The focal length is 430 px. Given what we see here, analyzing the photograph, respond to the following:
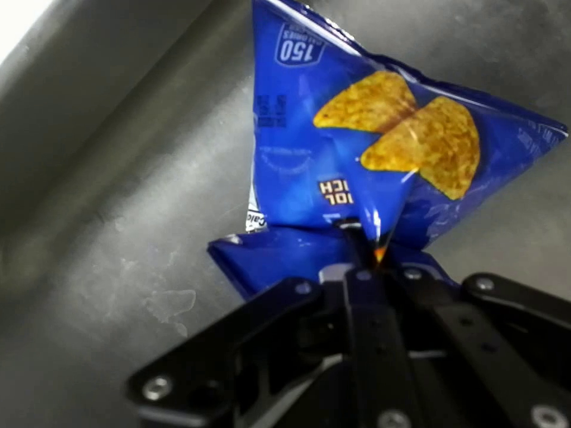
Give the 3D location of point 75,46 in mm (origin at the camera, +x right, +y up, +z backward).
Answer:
(-73, 58, -150)

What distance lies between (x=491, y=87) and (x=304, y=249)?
0.164 metres

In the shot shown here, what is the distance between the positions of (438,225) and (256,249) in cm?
6.5

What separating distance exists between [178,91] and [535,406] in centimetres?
22.8

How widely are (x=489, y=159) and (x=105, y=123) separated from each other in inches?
8.02

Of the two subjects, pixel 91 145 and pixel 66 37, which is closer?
pixel 66 37

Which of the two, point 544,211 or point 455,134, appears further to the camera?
point 544,211

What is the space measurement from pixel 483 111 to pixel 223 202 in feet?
0.557

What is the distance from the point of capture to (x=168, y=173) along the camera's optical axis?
10.50 inches

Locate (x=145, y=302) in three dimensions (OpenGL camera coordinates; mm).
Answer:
(-95, -60, -294)

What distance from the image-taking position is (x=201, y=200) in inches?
10.71

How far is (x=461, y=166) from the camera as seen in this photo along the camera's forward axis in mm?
138

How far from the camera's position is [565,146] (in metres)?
0.251

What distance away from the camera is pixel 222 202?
27.2cm

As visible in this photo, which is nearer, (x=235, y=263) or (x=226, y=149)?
(x=235, y=263)

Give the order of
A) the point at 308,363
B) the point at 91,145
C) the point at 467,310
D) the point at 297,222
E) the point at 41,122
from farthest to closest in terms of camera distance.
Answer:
the point at 91,145 > the point at 41,122 > the point at 297,222 > the point at 308,363 > the point at 467,310

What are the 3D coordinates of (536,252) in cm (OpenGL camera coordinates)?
(15.8, -2.4, -27.3)

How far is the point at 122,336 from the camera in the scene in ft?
0.978

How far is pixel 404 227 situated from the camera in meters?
0.149

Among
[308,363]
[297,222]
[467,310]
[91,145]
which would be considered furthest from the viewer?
[91,145]

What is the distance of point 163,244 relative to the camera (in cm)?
28.2

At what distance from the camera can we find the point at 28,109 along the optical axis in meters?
0.161

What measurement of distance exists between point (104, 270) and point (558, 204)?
28.8 centimetres
